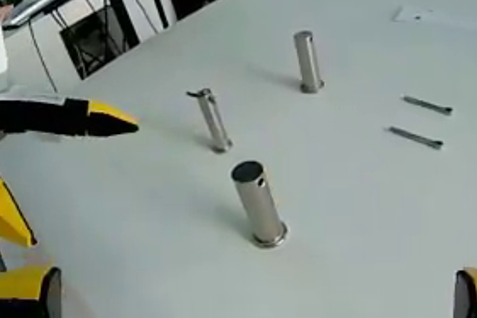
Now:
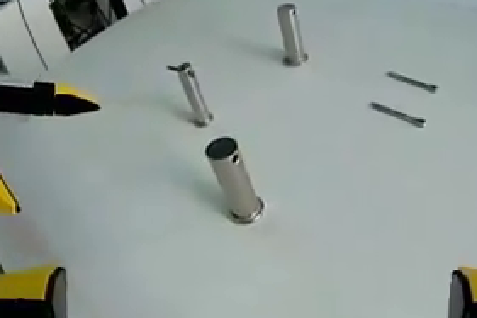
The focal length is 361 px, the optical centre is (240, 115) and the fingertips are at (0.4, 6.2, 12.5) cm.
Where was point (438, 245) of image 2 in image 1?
[455, 262]
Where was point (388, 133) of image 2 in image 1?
[406, 156]
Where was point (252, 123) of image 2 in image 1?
[272, 149]
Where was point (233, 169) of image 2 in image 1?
[258, 192]
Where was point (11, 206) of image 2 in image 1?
[25, 237]
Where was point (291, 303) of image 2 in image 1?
out of view
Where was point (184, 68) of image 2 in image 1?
[204, 94]
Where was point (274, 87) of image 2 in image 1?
[292, 114]
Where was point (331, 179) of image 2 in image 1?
[352, 202]
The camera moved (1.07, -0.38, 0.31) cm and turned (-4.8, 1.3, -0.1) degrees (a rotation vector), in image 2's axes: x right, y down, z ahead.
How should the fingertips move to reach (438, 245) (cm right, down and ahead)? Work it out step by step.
In image 1: (455, 262)
Lens distortion: too large to triangulate
Depth by eye ≈ 19.0 cm
Right of the camera ≈ 12.4 cm
Down from the camera ≈ 8.1 cm
Offset = (right, down, depth) - fingertips = (12.4, 8.1, 19.0) - (0.4, 6.2, 12.5) = (12.0, 1.9, 6.5) cm
If I closed now, would that point be between the fingertips? no
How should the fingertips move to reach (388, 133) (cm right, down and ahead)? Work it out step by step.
In image 1: (406, 156)
Lens distortion: too large to triangulate
Depth by eye ≈ 27.5 cm
Right of the camera ≈ 12.0 cm
Down from the camera ≈ 1.5 cm
Offset = (right, down, depth) - fingertips = (12.0, 1.5, 27.5) - (0.4, 6.2, 12.5) = (11.6, -4.7, 15.0) cm
If I closed now, would that point be between the fingertips? no
